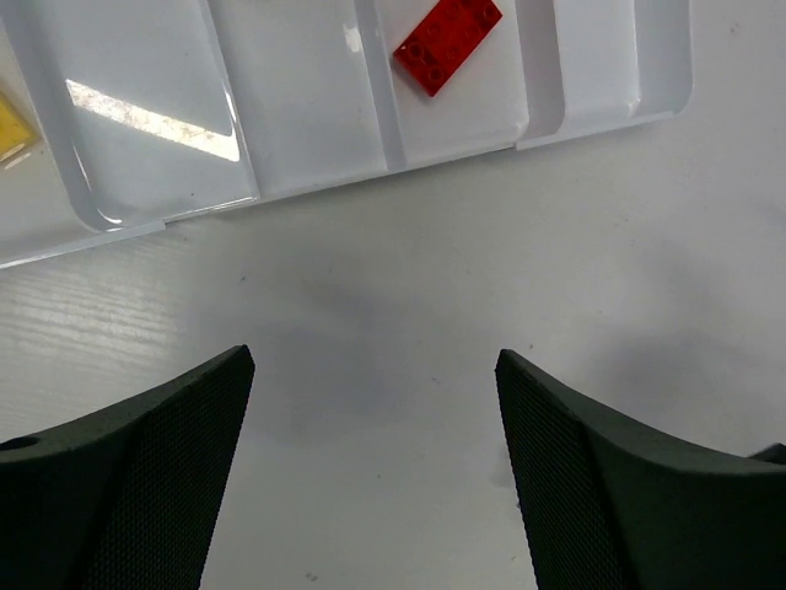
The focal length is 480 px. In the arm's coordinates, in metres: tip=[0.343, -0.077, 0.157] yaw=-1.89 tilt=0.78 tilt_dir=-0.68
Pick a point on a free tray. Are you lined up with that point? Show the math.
Free tray: pixel (307, 111)
Where the gripper would land, going straight down: (301, 289)
Error right in the image ≈ 0.004 m
Error up in the image ≈ 0.100 m
Image right, in the arm's axes = (cos(yaw), sin(yaw)) = (cos(-1.89), sin(-1.89)) = (-0.314, -0.949)
Image up, in the arm's axes = (-sin(yaw), cos(yaw)) = (0.949, -0.314)
Move = error right * image right + error up * image up = 0.004 * (-0.314, -0.949) + 0.100 * (0.949, -0.314) = (0.094, -0.035) m
New position = tip + move = (0.343, -0.077) + (0.094, -0.035) = (0.437, -0.112) m
Length of the move = sqrt(0.094^2 + (-0.035)^2) = 0.100 m
Lined up (within 0.02 m)? 0.100 >= 0.02, so no
